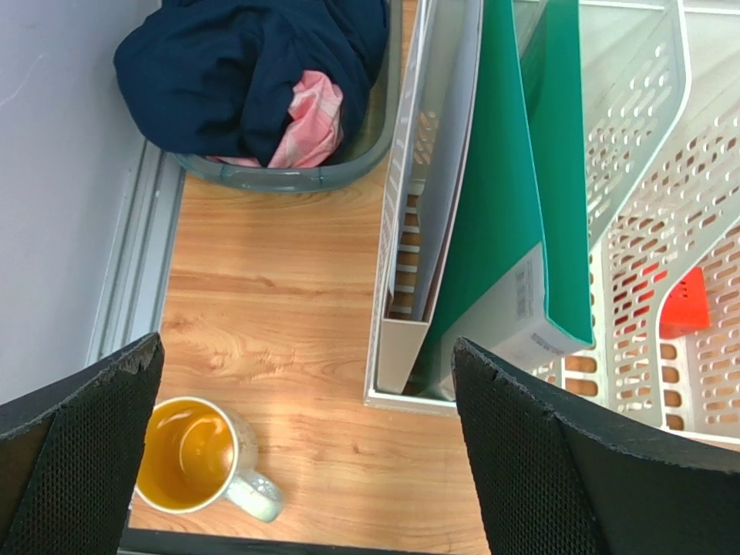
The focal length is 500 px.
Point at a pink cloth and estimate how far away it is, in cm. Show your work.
Location: (313, 136)
Edge pixels: (293, 119), (341, 134)
Size in the image = √((341 - 293)² + (134 - 119)²) = 50 px
Actual size ≈ 5.4 cm
Depth = focal length · actual size / size in the image = 500 · 5.4 / 50 = 54.0 cm
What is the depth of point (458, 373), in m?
0.140
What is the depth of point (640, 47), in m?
0.348
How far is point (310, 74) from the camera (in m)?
0.506
